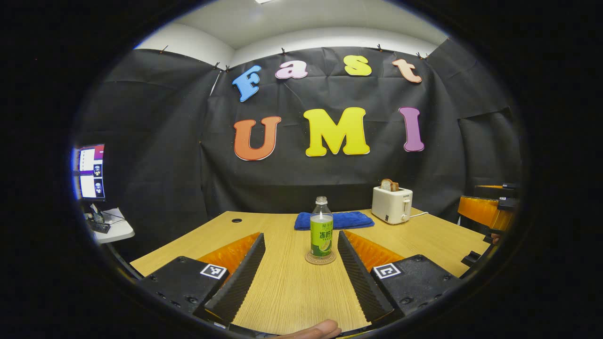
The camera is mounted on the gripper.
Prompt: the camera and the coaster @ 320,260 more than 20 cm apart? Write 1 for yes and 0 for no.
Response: 1

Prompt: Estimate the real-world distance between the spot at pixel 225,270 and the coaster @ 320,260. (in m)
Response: 0.325 m

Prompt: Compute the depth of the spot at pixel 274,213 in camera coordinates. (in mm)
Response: 775 mm

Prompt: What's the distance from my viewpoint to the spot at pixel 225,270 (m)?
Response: 0.066 m

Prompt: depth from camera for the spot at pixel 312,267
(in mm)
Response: 292 mm

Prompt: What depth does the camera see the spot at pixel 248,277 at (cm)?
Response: 7.9 cm

